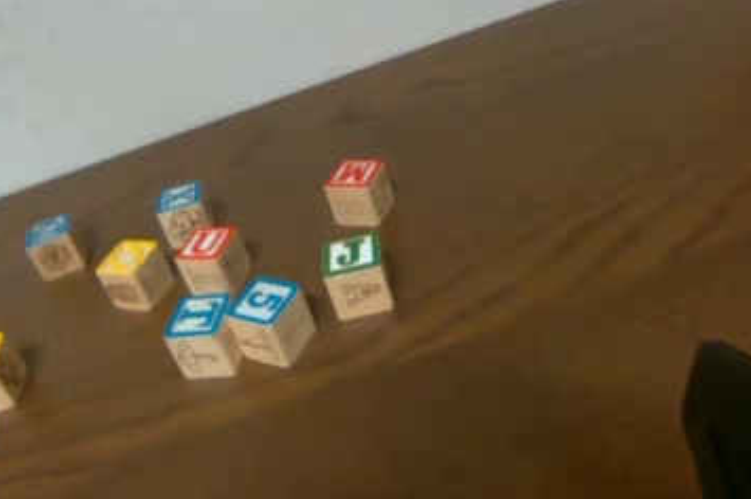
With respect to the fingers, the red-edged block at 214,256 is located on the left.
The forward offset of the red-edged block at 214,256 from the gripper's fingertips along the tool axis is twenty-six centimetres.
